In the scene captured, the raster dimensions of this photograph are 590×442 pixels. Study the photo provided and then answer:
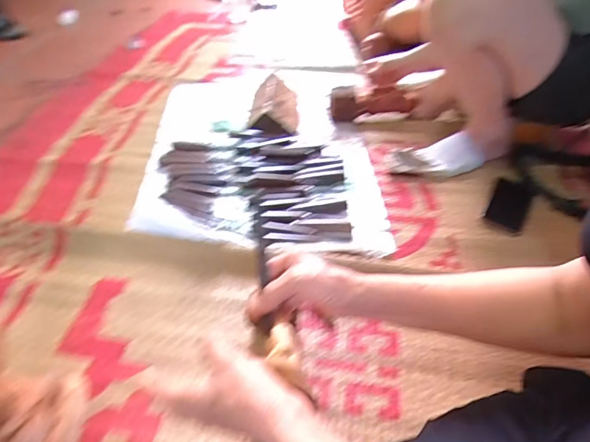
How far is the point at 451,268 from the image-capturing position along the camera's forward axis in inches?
25.76

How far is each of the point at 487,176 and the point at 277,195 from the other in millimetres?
442

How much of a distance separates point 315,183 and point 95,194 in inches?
17.33

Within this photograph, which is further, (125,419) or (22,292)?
(22,292)

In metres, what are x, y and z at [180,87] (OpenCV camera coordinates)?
(-0.301, -0.349, 1.029)

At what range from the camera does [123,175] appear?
0.83 meters

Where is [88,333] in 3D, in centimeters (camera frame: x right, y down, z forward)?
(-30.8, 16.7, 58.4)

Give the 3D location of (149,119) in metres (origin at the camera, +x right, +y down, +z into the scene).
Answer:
(-0.358, -0.250, 0.969)

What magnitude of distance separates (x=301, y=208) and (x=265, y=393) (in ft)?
1.57

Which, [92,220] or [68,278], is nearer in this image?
[68,278]

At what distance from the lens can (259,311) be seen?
43.5cm

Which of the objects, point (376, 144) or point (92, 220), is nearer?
point (92, 220)

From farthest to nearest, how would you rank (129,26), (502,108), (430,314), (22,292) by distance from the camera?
(129,26) → (502,108) → (22,292) → (430,314)

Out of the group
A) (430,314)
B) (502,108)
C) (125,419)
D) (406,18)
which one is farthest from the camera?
(406,18)

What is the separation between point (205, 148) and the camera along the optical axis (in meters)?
0.89

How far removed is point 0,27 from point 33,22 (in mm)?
132

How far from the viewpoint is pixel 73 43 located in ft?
4.31

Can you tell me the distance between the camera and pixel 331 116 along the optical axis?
3.099 ft

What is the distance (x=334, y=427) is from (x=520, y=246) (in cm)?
45.9

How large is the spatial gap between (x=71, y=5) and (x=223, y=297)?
1.27 metres

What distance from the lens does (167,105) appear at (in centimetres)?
100.0

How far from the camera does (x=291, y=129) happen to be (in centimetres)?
92.5

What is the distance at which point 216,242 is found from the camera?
671 mm
